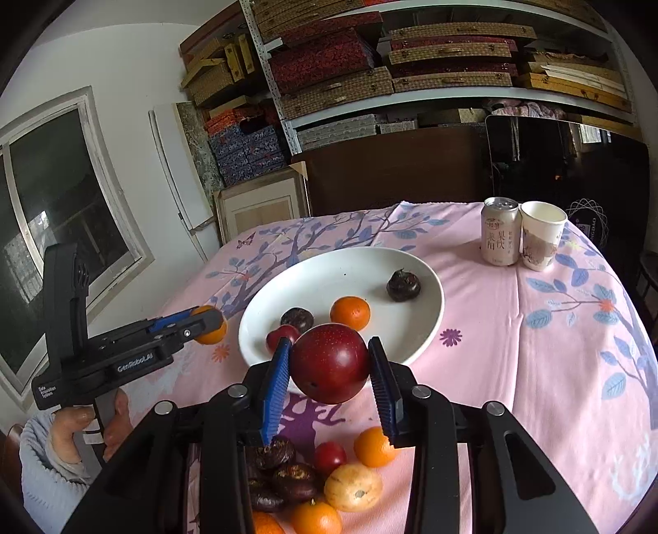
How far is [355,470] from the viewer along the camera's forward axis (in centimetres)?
14.3

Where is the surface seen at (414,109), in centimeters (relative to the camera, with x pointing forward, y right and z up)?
(100.6, 41.6, 85.4)

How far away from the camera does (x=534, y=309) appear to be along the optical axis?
0.757ft

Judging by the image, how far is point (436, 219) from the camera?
473 millimetres

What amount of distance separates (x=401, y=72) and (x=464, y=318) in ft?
3.566

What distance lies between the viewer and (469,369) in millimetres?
213

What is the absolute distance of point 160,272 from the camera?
3.884 feet

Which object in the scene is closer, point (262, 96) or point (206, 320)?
point (206, 320)

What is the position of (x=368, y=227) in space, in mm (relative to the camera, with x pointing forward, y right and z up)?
(510, 76, 108)

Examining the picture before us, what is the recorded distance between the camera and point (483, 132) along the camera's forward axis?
2.522 feet

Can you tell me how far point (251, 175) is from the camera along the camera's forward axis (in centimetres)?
140.3

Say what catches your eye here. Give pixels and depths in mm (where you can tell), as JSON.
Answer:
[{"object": "small tangerine", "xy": [350, 313], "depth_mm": 277}, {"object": "dark red plum", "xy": [330, 362], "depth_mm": 107}, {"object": "drink can", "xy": [500, 230], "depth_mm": 287}, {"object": "pink cloth", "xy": [555, 370]}, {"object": "paper cup", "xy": [542, 234], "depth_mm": 242}, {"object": "small red fruit", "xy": [280, 332]}]

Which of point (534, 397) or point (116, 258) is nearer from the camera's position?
point (534, 397)

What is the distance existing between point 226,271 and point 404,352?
45.0 centimetres

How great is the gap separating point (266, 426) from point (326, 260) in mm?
355

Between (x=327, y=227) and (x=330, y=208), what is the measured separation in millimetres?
704

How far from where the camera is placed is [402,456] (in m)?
0.168

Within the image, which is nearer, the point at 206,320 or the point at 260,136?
the point at 206,320
